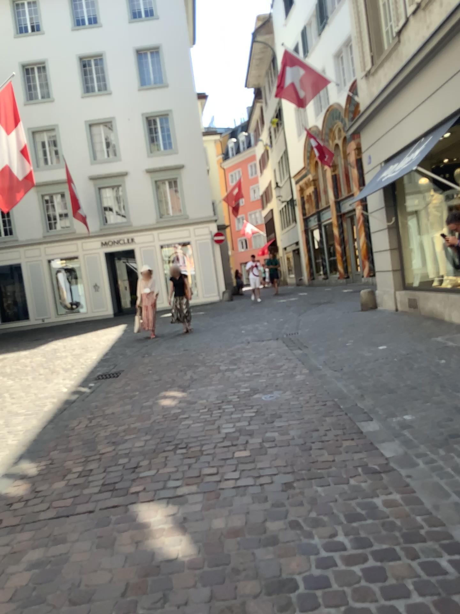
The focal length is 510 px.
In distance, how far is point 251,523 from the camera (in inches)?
99.4

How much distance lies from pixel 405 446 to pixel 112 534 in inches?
75.8

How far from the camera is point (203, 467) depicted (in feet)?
10.9

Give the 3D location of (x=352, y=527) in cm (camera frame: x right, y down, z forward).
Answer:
(57, 105, 240)

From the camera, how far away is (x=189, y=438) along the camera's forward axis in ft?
12.9

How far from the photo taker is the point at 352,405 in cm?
440

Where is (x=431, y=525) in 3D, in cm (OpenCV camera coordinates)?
(93, 102, 237)

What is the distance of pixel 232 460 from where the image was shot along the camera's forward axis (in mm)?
3385

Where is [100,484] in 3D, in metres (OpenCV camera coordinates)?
(-0.84, 1.16, 3.29)

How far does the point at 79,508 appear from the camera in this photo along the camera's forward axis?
2.98m

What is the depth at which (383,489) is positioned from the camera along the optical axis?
2.77 metres

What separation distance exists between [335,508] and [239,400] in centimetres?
232

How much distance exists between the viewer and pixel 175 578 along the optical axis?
214 cm

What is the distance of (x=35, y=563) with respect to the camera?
2.42m

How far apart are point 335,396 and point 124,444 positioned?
1975mm
